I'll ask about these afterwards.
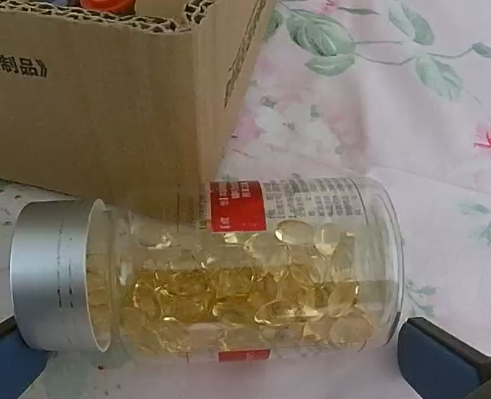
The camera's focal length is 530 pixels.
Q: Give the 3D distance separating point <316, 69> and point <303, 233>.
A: around 103 mm
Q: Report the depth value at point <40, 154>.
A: around 146 mm
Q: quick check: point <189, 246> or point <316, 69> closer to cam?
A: point <189, 246>
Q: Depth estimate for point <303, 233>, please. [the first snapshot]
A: around 128 mm
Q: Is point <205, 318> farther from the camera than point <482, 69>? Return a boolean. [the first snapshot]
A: false
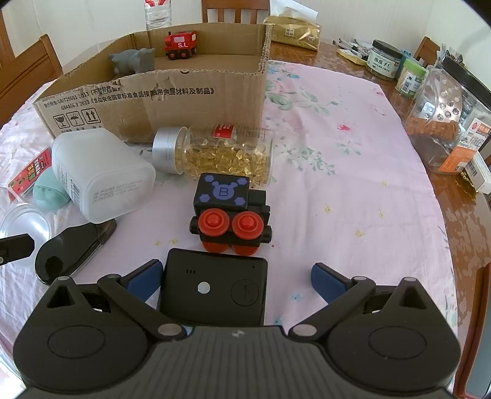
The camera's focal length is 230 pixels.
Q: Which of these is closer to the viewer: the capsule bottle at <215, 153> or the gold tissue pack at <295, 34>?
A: the capsule bottle
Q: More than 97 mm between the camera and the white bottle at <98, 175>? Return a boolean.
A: true
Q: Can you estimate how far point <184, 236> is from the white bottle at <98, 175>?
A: around 74 mm
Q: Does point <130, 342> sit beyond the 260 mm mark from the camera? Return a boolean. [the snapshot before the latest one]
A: false
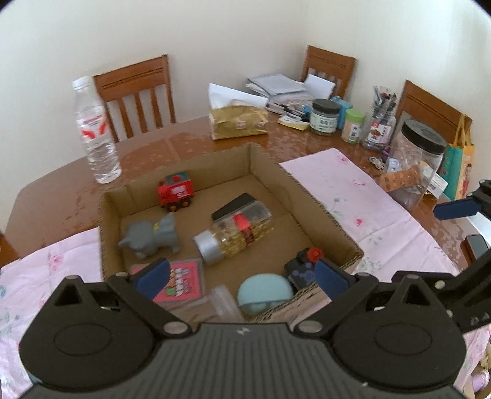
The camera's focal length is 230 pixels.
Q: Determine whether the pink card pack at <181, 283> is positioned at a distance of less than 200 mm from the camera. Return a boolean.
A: false
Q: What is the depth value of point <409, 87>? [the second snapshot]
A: around 303 mm
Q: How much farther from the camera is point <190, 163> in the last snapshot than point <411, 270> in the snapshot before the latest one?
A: 183 mm
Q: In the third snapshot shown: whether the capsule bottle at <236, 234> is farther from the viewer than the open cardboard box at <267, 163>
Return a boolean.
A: false
